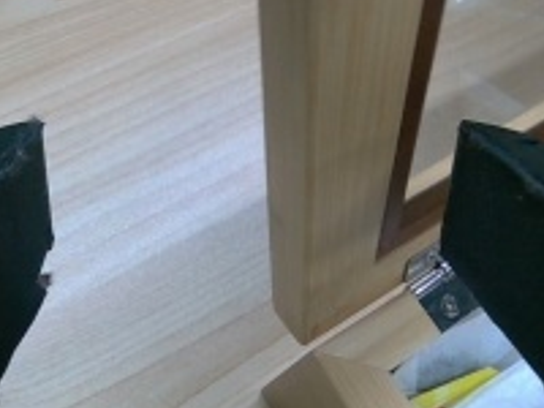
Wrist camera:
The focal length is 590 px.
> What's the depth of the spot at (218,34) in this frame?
Roughly 9.9 inches
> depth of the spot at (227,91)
Roughly 9.4 inches
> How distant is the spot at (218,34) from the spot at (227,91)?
Roughly 1.2 inches
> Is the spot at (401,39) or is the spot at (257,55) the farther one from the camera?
The spot at (257,55)
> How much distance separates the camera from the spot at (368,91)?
Roughly 3.3 inches
